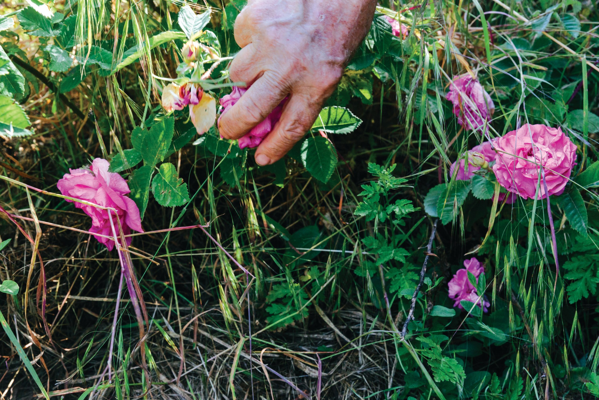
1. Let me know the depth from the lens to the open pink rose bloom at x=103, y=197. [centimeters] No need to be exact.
50 cm
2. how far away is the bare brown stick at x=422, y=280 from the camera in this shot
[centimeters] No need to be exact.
51 cm
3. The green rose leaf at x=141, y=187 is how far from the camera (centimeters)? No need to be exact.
52 cm
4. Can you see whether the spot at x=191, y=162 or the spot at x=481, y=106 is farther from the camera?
the spot at x=191, y=162
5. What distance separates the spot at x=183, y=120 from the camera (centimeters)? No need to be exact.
57 cm
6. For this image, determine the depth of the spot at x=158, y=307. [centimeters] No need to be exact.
60 cm
